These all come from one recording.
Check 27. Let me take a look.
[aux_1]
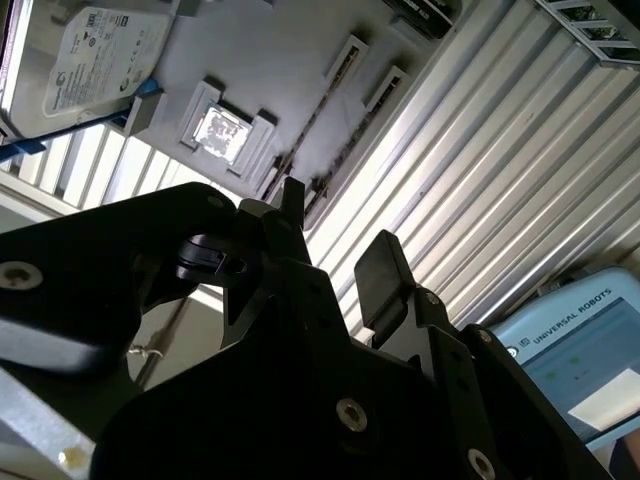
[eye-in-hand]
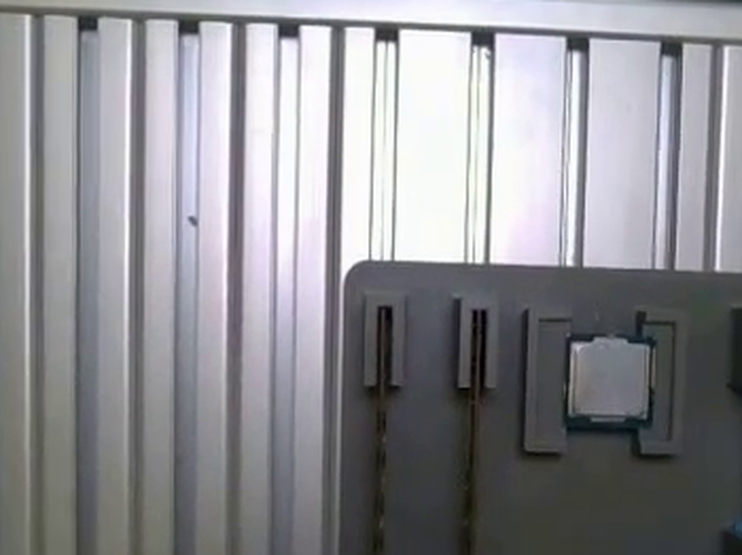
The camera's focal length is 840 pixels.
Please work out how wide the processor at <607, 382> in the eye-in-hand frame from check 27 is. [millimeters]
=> 33 mm
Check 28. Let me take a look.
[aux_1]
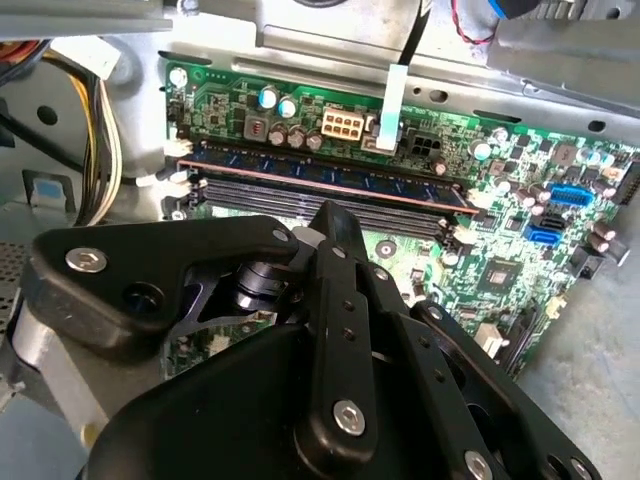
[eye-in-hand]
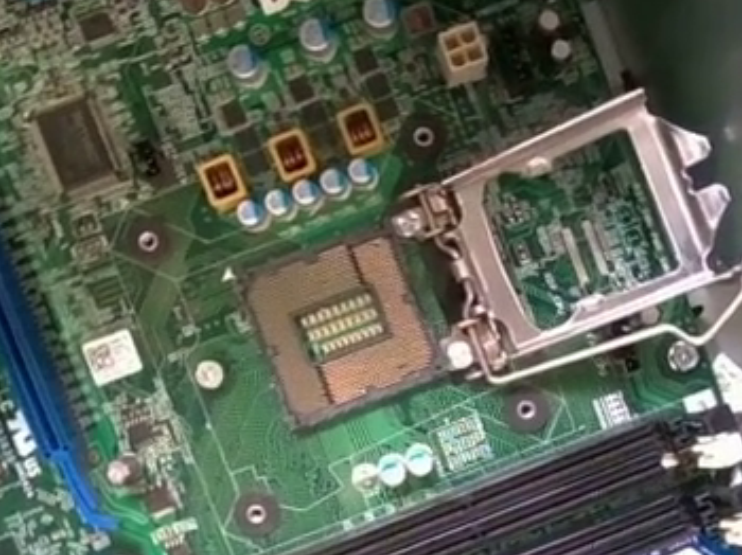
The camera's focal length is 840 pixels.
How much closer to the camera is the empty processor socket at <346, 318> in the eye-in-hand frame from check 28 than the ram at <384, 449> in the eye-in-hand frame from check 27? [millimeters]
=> 124 mm
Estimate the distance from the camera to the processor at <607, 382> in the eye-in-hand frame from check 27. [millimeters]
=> 331 mm
